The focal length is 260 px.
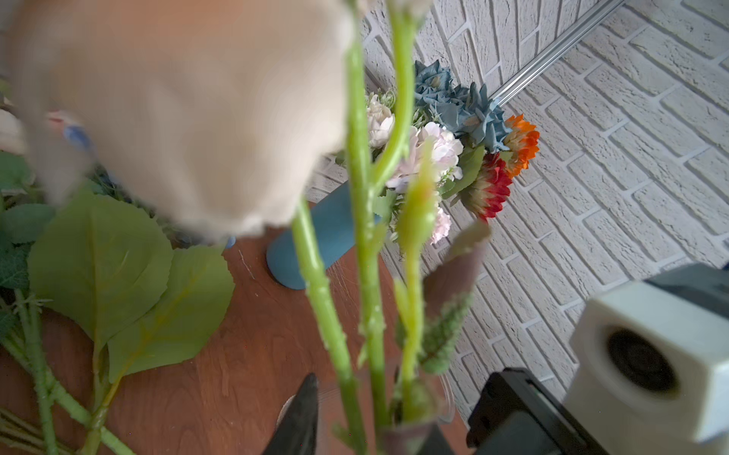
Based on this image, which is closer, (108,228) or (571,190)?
(108,228)

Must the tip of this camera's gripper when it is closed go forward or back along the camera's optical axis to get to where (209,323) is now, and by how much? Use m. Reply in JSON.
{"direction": "forward", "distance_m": 0.159}

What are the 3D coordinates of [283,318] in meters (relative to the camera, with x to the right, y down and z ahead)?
(-0.118, 0.121, 0.407)

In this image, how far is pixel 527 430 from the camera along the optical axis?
0.115 meters

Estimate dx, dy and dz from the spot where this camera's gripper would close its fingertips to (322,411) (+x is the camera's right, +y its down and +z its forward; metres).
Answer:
(-0.050, 0.186, 0.277)

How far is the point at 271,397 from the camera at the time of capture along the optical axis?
1.070 ft

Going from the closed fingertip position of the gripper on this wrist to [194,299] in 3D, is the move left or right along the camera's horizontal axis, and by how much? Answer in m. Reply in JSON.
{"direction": "left", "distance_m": 0.162}

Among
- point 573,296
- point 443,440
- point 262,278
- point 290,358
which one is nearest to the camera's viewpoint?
point 443,440

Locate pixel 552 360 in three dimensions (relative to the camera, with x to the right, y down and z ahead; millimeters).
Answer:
(465, 273, 608)

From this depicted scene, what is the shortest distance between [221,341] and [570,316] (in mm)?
724

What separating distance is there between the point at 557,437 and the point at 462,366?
0.685 meters

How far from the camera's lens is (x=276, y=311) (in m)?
0.405

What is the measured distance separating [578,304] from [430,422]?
2.369 ft

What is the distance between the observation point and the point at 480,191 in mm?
341

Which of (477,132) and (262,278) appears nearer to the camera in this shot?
(477,132)

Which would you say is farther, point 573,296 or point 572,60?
point 572,60

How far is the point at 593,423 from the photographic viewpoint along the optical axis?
109 mm

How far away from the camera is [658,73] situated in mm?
546

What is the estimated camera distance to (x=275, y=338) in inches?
14.87

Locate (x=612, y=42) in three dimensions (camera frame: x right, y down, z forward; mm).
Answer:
(592, -426, 595)

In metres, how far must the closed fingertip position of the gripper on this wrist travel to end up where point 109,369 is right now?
0.233

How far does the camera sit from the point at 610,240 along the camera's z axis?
1.854ft

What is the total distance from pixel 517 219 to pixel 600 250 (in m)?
0.174

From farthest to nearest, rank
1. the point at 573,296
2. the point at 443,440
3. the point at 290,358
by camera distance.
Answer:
the point at 573,296
the point at 290,358
the point at 443,440

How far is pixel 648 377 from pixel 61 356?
371 mm

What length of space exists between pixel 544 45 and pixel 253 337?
2.851 ft

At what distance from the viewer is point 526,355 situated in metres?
0.638
